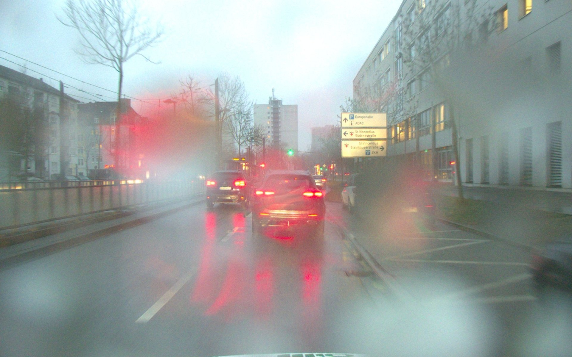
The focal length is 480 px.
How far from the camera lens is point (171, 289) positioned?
6.43m

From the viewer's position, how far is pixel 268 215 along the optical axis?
11.3 metres

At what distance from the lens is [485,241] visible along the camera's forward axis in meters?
10.2

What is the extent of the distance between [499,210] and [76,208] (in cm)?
1181

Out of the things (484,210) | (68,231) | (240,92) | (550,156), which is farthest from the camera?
(240,92)

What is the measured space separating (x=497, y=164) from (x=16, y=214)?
86.6 feet

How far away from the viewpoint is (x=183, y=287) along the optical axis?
262 inches

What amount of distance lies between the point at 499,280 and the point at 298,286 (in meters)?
5.22

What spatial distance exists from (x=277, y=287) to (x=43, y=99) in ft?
83.9

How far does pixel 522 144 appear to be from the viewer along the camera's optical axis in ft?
85.2

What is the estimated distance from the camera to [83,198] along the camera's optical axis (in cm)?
1226

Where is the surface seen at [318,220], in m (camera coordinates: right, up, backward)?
(0.67, -1.01, -11.33)

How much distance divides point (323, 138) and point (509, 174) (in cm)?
1078

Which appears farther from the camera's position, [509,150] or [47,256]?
[509,150]

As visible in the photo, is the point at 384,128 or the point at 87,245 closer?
the point at 87,245

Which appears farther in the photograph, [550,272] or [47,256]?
[47,256]

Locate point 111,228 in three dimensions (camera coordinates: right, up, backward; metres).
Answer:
(-4.61, -1.29, -12.37)

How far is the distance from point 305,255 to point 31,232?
5837 millimetres

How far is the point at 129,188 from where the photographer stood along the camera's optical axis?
15880 millimetres

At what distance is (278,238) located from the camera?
37.0 feet

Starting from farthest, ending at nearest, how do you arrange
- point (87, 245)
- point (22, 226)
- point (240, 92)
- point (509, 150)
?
point (240, 92), point (509, 150), point (87, 245), point (22, 226)

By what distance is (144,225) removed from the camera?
14.1 meters

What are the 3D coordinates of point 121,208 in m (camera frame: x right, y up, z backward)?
(-5.31, -0.98, -15.15)
